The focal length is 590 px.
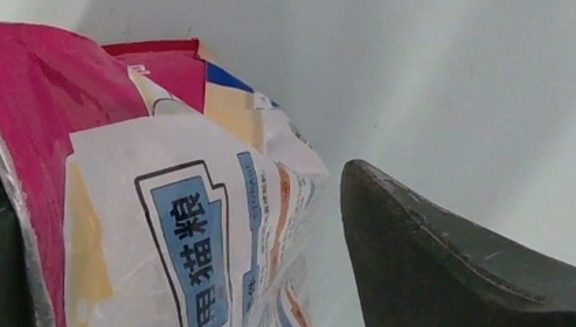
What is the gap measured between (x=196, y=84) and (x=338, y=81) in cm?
13.7

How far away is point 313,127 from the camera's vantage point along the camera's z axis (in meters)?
0.43

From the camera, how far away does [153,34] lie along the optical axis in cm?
37.5

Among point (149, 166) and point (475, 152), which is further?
point (475, 152)

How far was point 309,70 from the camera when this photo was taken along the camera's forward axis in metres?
0.42

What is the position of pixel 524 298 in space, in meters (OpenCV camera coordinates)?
(0.025, 0.015, 0.070)

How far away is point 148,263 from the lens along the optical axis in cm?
14.2

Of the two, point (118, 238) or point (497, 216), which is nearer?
point (118, 238)

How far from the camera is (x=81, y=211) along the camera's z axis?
126 mm

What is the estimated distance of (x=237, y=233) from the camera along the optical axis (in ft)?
0.60

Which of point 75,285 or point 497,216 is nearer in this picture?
point 75,285

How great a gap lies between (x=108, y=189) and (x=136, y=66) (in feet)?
0.65

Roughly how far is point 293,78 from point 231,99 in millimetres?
96

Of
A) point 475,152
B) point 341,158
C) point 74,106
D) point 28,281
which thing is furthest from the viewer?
point 475,152

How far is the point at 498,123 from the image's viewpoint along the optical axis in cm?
47.6

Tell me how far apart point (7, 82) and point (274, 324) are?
0.21 metres

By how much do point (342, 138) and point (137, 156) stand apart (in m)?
0.30

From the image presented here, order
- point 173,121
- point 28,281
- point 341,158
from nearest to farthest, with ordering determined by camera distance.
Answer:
point 28,281, point 173,121, point 341,158

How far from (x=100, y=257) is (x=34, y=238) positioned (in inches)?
0.78

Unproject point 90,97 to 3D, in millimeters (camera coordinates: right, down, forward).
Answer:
(-48, -16, 138)

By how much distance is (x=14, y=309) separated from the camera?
10.4 centimetres

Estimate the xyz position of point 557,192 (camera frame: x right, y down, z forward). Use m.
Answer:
(0.212, 0.021, 0.507)

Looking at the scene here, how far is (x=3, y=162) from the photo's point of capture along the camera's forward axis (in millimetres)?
103
